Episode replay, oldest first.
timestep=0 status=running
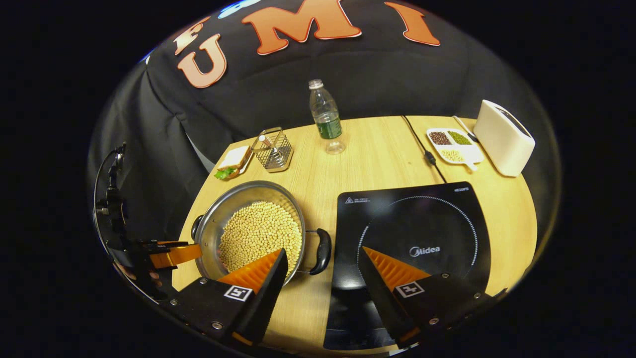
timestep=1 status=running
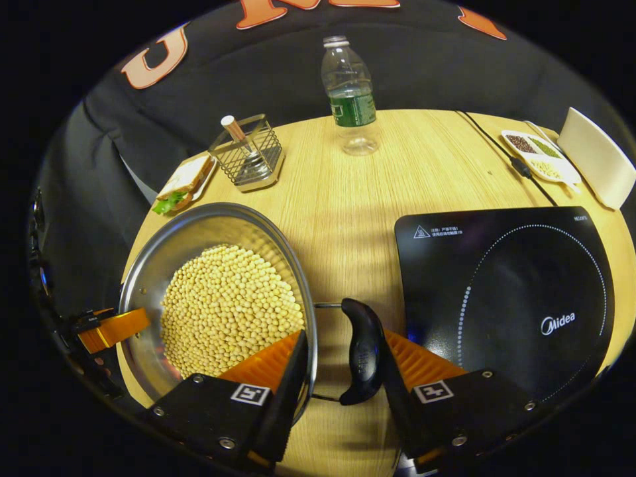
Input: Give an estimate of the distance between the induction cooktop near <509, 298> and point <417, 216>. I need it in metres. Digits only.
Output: 0.123
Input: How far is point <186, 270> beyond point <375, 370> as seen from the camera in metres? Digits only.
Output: 0.131
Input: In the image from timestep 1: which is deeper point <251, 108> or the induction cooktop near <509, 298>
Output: point <251, 108>
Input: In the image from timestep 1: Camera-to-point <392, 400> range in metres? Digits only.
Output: 0.069
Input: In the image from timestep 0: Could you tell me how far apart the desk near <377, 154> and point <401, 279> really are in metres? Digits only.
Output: 0.361
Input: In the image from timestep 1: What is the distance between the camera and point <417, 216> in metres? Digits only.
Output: 0.183
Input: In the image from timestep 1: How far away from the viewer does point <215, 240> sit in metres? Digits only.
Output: 0.220
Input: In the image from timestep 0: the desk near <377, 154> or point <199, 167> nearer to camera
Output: desk near <377, 154>
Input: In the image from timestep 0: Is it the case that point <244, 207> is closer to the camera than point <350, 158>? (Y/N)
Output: Y
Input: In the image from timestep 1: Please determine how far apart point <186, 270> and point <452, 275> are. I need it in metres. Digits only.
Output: 0.287
